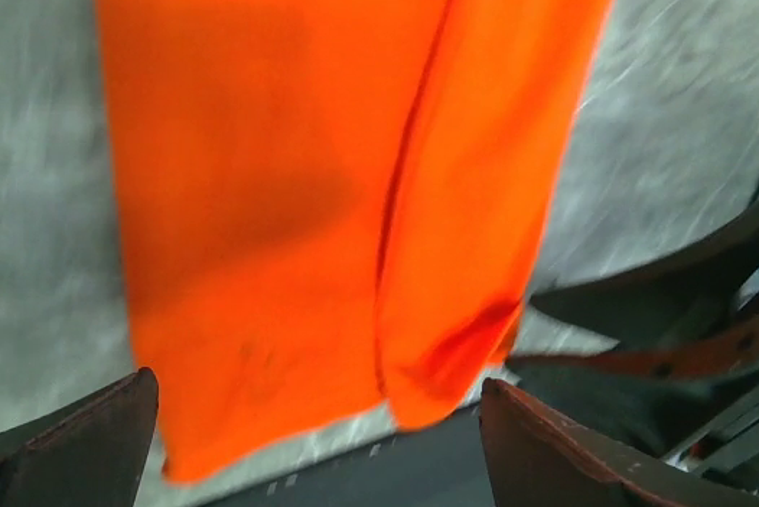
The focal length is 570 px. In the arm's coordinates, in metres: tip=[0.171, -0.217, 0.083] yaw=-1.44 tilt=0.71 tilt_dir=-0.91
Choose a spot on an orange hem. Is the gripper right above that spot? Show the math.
Orange hem: pixel (270, 259)
Where the gripper would land: (208, 290)
Gap right in the image ≈ 0.024 m
Gap up in the image ≈ 0.006 m
Image right, in the arm's axes = (cos(yaw), sin(yaw)) = (cos(-1.44), sin(-1.44)) = (0.130, -0.991)
Image up, in the arm's axes = (-sin(yaw), cos(yaw)) = (0.991, 0.130)
Move = gap right * image right + gap up * image up = 0.024 * (0.130, -0.991) + 0.006 * (0.991, 0.130) = (0.009, -0.023) m
Goal = tip + move = (0.171, -0.217) + (0.009, -0.023) = (0.180, -0.240) m
Distance to move = sqrt(0.009^2 + (-0.023)^2) = 0.025 m
Lined up (within 0.02 m)? 0.025 >= 0.02, so no
